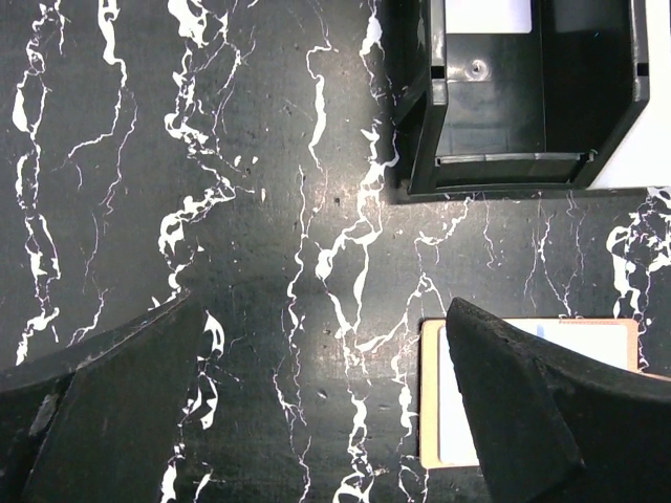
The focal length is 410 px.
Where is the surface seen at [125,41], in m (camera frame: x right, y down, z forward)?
(-0.136, -0.143, 0.273)

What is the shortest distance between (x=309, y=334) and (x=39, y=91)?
24.4cm

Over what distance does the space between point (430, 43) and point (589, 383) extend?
0.612 ft

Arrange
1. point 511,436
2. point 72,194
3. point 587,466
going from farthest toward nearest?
1. point 72,194
2. point 511,436
3. point 587,466

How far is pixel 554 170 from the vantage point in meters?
0.25

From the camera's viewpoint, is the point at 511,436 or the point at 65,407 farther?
the point at 511,436

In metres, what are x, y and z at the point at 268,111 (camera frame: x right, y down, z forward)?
(-0.040, -0.097, 0.280)

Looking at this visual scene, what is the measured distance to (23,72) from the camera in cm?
26.9

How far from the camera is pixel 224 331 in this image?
281 millimetres

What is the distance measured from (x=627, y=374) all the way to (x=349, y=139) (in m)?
0.23

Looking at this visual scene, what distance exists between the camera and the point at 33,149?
27.1 cm

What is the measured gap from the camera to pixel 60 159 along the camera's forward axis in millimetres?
272

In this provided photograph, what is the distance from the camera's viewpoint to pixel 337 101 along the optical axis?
283mm

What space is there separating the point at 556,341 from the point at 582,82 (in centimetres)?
17.2

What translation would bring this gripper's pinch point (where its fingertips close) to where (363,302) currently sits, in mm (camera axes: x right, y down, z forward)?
(26, 14, 137)

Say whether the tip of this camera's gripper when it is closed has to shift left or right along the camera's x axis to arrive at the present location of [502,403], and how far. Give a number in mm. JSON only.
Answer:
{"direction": "right", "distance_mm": 45}

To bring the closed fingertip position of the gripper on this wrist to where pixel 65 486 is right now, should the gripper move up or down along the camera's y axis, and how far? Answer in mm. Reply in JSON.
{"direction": "down", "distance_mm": 24}

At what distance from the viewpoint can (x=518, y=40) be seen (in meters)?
0.29

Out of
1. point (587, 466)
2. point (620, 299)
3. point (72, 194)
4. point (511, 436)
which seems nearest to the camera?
point (587, 466)

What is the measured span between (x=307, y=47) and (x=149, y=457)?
264mm

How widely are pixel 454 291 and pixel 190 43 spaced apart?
0.25 metres

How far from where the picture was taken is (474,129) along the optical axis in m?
0.29

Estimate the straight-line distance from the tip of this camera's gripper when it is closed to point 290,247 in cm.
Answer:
13.8

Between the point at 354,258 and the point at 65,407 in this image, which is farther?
the point at 354,258

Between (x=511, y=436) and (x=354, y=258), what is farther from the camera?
(x=354, y=258)

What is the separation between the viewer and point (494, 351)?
10.6 centimetres

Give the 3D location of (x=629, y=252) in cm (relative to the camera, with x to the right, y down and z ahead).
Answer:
(22.2, -0.2, 29.9)
